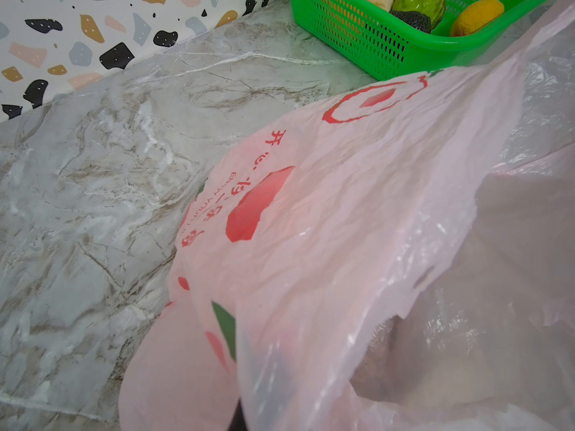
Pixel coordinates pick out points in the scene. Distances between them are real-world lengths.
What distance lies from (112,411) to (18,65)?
50.9 centimetres

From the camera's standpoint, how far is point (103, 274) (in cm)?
26.5

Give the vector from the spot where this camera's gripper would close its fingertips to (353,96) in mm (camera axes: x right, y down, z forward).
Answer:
(44, -120, 56)

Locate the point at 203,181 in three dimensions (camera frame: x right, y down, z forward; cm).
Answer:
(-11.6, -4.2, 32.3)

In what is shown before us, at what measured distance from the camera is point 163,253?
27.7 centimetres

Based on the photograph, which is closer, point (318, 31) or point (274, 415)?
point (274, 415)

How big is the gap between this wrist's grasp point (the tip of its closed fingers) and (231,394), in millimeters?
62

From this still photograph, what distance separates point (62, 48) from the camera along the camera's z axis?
0.391 m

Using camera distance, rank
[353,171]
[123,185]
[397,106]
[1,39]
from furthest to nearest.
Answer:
1. [1,39]
2. [123,185]
3. [397,106]
4. [353,171]

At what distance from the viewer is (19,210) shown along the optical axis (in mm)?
301

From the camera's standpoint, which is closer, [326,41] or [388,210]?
[388,210]

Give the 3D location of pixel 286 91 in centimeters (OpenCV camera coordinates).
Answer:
(-0.3, -18.8, 40.2)

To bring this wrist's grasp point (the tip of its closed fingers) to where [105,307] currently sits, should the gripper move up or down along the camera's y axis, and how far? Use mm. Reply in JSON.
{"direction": "down", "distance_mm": 41}

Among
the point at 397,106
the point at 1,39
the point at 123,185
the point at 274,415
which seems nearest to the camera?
the point at 274,415

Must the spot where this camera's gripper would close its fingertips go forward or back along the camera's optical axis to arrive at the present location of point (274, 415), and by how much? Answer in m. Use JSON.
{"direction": "back", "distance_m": 0.034}

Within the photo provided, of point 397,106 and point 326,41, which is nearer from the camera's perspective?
point 397,106

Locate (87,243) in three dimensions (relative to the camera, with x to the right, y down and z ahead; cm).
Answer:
(-24.7, 3.3, 28.1)

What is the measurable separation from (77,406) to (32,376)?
0.193 feet

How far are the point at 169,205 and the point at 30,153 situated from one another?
0.252 m

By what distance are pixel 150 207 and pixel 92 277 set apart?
0.322ft

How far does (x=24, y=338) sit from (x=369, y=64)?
0.553m

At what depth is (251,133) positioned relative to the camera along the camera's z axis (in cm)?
36.2

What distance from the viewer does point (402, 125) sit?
102mm

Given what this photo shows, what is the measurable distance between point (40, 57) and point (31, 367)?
44.5 centimetres

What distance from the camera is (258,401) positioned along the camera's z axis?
64mm

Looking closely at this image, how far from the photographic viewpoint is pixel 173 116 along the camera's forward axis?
377 mm

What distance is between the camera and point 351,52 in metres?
0.409
